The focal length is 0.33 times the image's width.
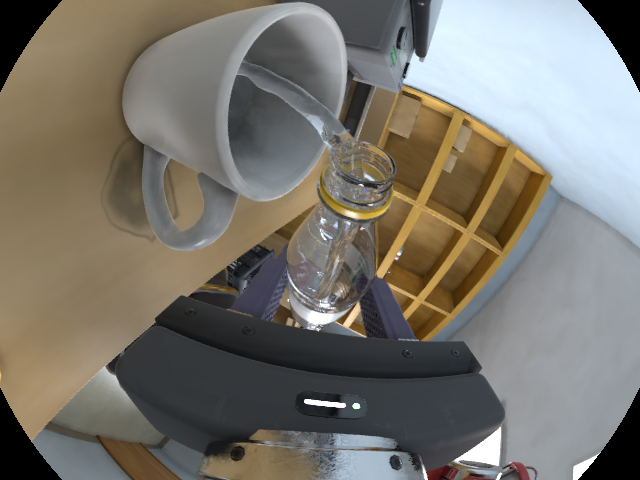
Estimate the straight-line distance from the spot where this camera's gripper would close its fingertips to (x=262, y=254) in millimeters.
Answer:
1354

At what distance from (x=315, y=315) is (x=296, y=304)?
17 mm

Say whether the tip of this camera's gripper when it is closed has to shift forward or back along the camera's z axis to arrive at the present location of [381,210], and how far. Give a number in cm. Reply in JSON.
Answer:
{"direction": "back", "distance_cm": 13.2}

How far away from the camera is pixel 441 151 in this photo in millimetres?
1252

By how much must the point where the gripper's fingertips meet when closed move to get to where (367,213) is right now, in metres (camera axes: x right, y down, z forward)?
(0.011, -0.031, -0.134)

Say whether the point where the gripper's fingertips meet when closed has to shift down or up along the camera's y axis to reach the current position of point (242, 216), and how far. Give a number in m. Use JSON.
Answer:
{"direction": "up", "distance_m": 0.048}

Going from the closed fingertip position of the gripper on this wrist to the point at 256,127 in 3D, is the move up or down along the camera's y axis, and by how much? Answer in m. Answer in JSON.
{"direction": "up", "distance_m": 0.089}

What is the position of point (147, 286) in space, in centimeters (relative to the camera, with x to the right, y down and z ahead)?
(-14.5, 3.9, 13.4)

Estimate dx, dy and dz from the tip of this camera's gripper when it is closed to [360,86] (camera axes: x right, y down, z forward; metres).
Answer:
(0.067, -0.299, 0.102)

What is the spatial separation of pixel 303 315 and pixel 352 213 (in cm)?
12.1

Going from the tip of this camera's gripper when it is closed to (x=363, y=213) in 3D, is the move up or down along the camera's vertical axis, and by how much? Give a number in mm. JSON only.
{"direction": "up", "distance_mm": 31}

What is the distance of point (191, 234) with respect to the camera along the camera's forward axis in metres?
0.07

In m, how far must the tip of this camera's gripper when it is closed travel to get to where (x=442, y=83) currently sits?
1.24

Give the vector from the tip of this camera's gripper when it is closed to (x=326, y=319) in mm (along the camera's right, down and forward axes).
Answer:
(-1, 41, -47)

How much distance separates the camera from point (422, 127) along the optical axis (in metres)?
1.50

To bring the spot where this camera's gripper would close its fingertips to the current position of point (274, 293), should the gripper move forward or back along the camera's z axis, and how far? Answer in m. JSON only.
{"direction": "back", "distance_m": 0.089}

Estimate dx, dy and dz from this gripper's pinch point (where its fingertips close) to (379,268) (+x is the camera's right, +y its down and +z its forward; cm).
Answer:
(53.8, 23.9, 167.0)

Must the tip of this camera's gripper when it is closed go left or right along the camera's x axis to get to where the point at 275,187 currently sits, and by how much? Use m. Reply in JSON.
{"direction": "left", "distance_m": 0.025}

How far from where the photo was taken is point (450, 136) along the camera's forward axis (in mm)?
1175
